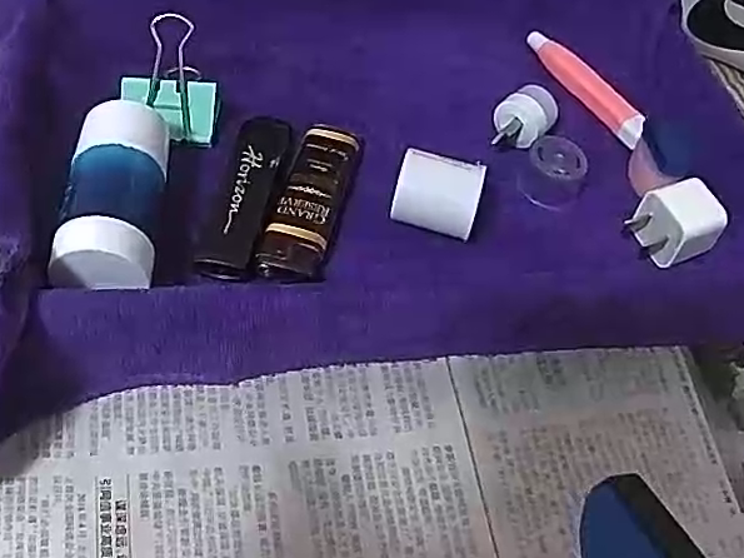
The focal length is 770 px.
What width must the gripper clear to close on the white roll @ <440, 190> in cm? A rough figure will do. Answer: approx. 3 centimetres
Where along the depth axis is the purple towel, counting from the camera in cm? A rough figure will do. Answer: approx. 37 centimetres
